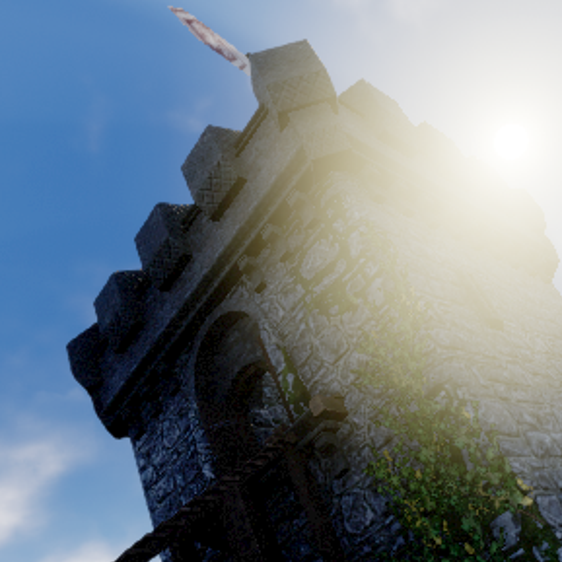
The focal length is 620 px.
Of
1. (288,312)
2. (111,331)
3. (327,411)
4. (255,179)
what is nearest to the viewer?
(327,411)

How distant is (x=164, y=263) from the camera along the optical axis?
16443 millimetres

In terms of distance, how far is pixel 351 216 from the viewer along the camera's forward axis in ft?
42.3

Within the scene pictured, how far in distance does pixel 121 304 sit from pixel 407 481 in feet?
33.1

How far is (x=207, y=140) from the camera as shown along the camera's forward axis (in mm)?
15720

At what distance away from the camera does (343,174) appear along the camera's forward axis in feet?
45.0

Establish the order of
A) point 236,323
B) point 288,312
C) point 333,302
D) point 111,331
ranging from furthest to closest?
point 111,331 → point 236,323 → point 288,312 → point 333,302

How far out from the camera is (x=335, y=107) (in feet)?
47.0

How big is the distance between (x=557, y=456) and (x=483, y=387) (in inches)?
73.7

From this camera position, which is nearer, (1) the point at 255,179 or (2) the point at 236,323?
(1) the point at 255,179

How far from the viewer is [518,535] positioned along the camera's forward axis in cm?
847

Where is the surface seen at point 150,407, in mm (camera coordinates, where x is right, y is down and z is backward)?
(-3446, 3454, -17106)

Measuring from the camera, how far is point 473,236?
1632cm

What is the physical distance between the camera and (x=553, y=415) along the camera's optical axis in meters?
11.5

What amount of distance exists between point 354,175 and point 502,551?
27.7 feet

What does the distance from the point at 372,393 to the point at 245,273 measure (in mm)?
4791

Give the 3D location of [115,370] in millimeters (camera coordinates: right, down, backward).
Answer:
(-4566, 2597, -18196)

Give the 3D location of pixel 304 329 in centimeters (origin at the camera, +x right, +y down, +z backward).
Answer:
(52, 105, -1317)

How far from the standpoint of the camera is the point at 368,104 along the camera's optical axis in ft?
51.7

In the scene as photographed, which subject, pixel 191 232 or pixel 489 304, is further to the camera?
pixel 191 232

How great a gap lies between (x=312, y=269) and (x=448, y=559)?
658 cm

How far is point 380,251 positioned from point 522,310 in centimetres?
516

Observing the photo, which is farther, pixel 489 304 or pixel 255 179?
pixel 255 179
